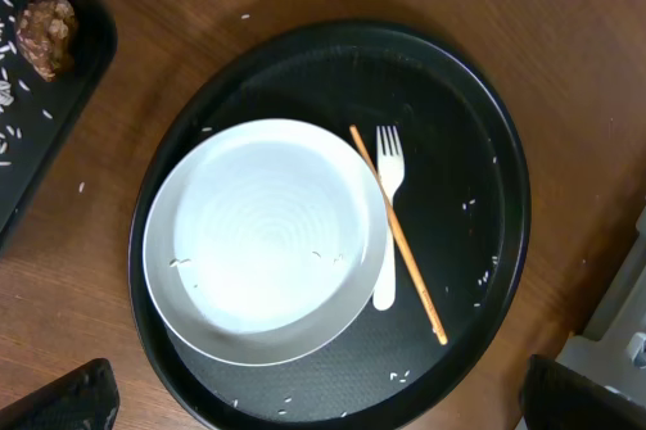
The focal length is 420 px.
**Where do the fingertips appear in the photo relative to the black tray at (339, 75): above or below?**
The fingertips appear below the black tray at (339, 75) in the photo.

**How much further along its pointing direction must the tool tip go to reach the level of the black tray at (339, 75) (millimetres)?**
267 millimetres along the approach axis.

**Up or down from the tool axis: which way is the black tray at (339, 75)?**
It's up.

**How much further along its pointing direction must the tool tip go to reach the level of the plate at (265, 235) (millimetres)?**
217 millimetres along the approach axis.

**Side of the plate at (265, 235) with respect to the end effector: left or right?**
Easy: left.

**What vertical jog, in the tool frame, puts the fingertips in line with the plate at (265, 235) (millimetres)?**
You'd move 72 millimetres down.

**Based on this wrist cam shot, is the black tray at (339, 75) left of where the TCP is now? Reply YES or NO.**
NO

